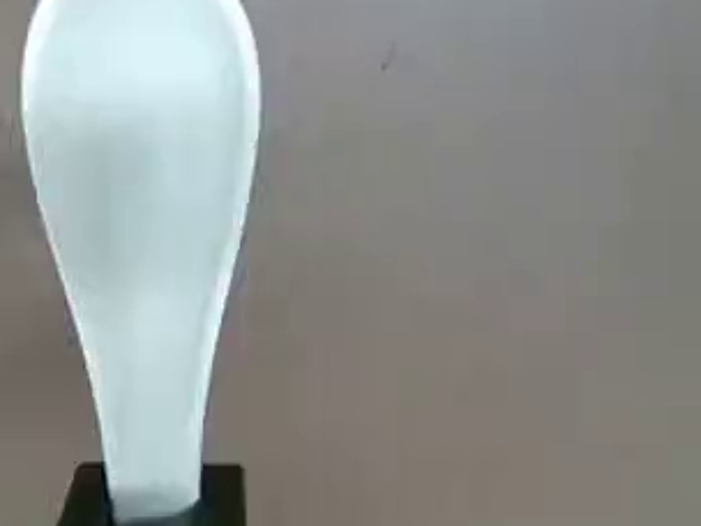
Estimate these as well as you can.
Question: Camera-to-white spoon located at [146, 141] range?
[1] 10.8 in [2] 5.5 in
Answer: [2] 5.5 in

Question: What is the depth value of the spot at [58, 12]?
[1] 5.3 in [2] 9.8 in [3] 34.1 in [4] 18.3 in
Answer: [1] 5.3 in

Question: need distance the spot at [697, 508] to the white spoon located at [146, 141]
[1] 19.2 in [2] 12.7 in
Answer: [1] 19.2 in

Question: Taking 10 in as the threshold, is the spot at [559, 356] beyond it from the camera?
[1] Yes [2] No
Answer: [1] Yes

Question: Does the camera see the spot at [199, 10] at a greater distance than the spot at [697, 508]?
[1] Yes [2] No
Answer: [2] No

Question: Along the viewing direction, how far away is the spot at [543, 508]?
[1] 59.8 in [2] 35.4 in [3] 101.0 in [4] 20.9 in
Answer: [4] 20.9 in

